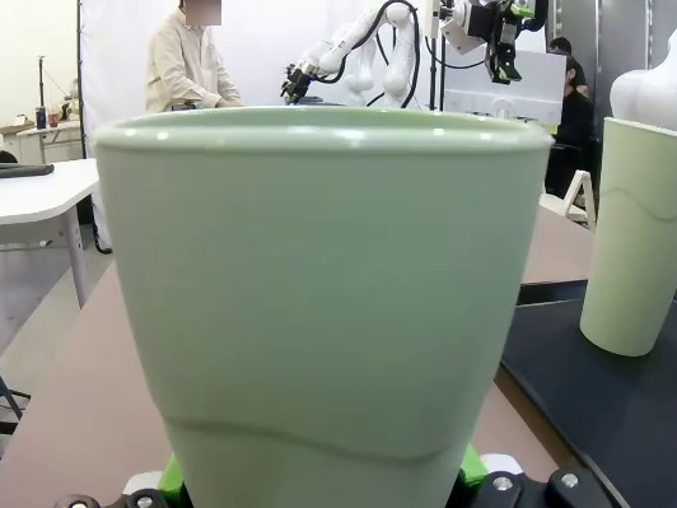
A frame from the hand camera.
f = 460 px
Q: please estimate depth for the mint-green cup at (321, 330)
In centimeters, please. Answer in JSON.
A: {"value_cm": 5.9}
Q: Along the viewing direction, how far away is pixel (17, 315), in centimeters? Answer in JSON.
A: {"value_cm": 203.7}
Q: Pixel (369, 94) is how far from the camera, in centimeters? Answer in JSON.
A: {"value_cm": 234.5}
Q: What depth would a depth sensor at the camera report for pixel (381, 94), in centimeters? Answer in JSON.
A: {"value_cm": 218.2}
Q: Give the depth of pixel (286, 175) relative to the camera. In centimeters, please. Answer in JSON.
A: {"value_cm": 5.0}
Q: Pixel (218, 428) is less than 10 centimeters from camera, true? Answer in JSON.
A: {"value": true}
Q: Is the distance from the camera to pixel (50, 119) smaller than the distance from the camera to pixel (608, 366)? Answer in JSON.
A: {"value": false}
